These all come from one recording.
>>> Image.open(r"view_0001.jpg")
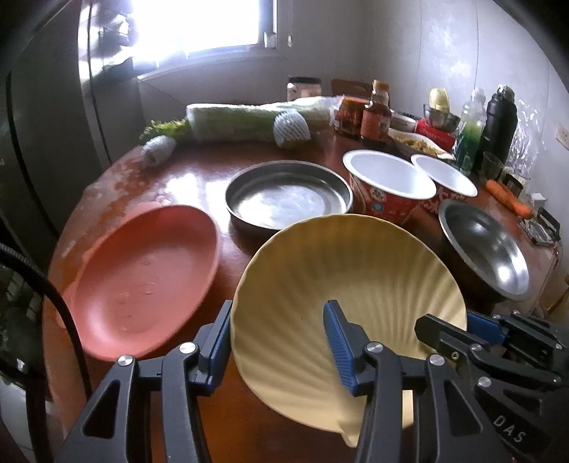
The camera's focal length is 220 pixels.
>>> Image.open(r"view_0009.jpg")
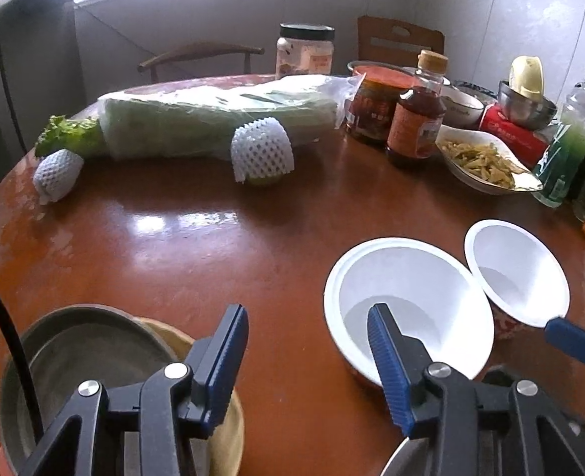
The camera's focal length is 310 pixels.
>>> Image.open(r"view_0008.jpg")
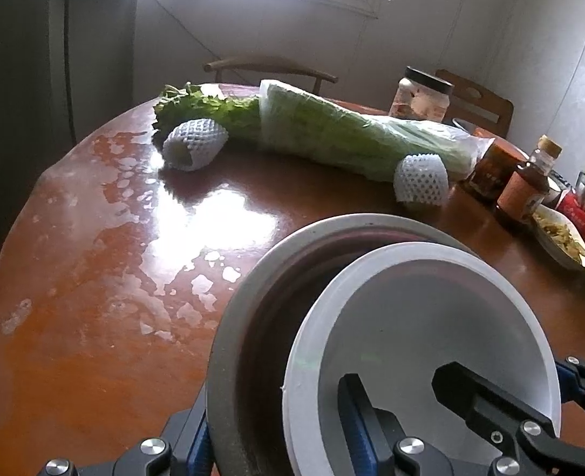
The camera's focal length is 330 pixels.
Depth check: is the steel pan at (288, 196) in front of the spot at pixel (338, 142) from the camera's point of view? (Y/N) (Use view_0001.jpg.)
Y
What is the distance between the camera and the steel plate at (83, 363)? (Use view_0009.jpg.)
5.6 inches.
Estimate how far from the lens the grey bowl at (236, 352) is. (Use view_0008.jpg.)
3.7 inches or so.
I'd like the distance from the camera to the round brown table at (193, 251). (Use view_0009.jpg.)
Looks like 10.0 inches.
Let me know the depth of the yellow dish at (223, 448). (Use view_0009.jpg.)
Close to 4.4 inches.
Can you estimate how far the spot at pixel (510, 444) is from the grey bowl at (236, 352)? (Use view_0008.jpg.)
Roughly 3.8 inches.
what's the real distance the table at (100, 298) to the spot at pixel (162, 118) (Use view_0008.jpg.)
Somewhere around 9.3 inches.
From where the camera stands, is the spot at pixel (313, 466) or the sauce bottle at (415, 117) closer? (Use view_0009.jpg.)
The spot at pixel (313, 466) is the nearer one.
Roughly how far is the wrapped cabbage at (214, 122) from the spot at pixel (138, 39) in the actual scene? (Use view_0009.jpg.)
roughly 42.8 inches
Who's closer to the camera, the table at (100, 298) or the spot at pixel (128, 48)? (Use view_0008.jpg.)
Closer: the table at (100, 298)
